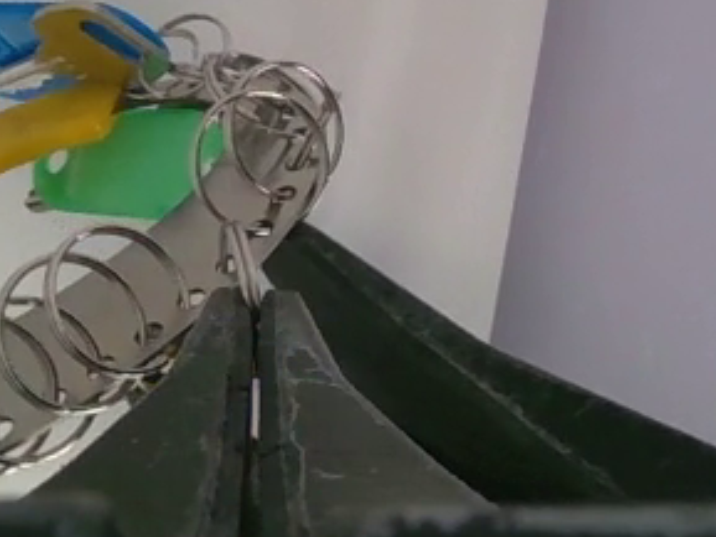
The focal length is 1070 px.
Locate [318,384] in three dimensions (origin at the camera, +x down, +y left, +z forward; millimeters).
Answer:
(11, 4, 107)

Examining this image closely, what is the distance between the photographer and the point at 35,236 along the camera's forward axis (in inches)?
15.34

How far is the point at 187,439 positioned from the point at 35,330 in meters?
0.061

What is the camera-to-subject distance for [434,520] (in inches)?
1.38

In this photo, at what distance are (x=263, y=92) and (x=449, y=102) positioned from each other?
1.768 feet

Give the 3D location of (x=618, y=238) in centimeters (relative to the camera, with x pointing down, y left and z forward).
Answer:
(-2.4, -19.6, 83.4)

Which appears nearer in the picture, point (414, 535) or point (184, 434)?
point (414, 535)

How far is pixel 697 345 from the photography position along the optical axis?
2.624ft

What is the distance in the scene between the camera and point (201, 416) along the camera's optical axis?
9.8cm

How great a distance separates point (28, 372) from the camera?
0.475 ft

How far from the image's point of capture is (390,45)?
0.610 metres

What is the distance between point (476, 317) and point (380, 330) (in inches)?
24.15

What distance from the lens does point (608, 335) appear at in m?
0.829

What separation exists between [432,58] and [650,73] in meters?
0.253

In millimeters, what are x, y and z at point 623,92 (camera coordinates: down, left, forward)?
(-138, -205, 845)

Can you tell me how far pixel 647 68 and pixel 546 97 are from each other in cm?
8.2

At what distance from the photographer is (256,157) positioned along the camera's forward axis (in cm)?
16.5

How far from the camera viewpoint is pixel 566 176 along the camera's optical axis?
857 mm

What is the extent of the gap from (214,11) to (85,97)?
0.307 metres
